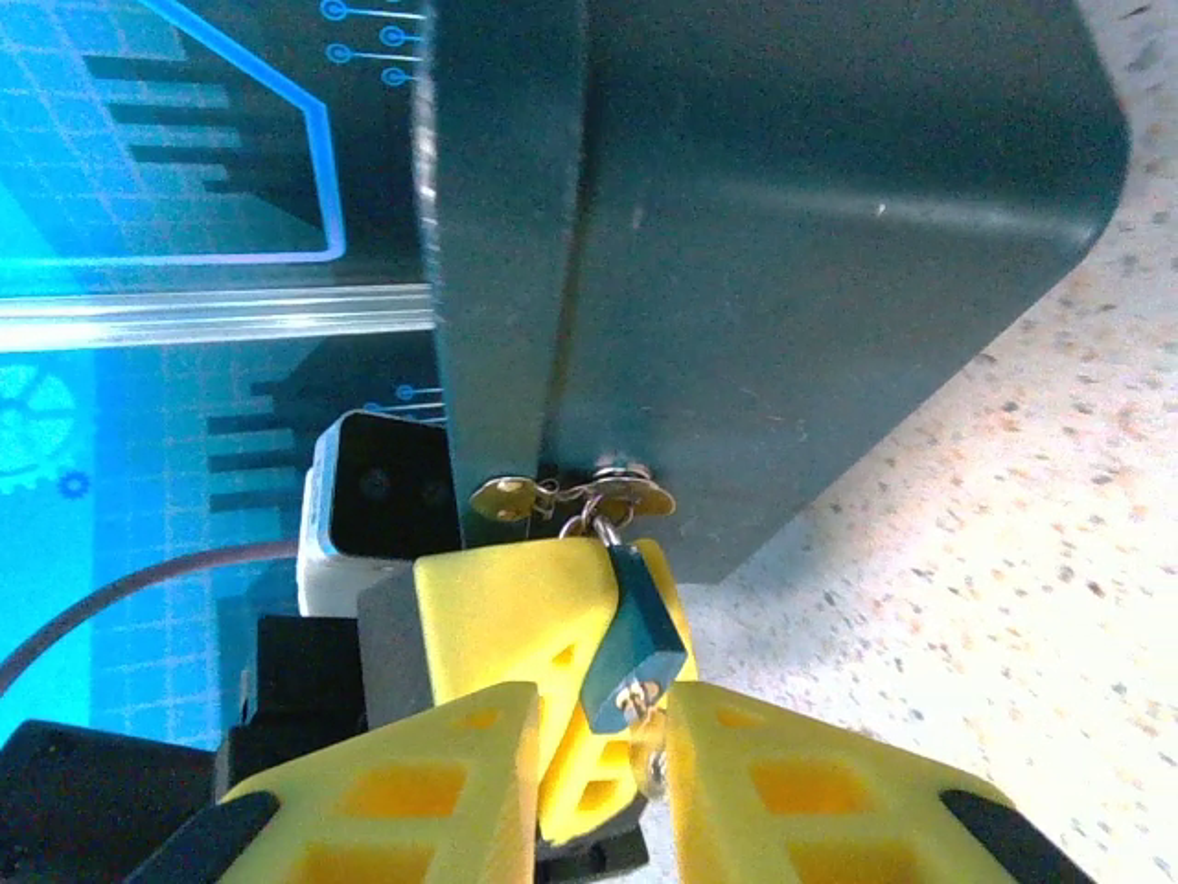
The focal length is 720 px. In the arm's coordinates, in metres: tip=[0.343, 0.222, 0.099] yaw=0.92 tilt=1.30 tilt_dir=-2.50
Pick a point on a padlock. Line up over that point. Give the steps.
Padlock: pixel (634, 623)
Going straight down, the gripper lands at: (1133, 626)
Gap right in the picture: about -0.026 m
Gap up in the picture: about 0.000 m
Picture right, in the arm's axes = (cos(yaw), sin(yaw)) = (cos(0.92), sin(0.92)) = (0.606, 0.796)
Picture up, in the arm's axes = (-sin(yaw), cos(yaw)) = (-0.796, 0.606)
Move = gap right * picture right + gap up * picture up = -0.026 * (0.606, 0.796) + 0.000 * (-0.796, 0.606) = (-0.016, -0.021) m
Target = tip + move = (0.343, 0.222) + (-0.016, -0.021) = (0.327, 0.201) m
Distance to move = sqrt((-0.016)^2 + (-0.021)^2) = 0.026 m
Lined up to begin with (within 0.02 m)? 0.026 >= 0.02, so no
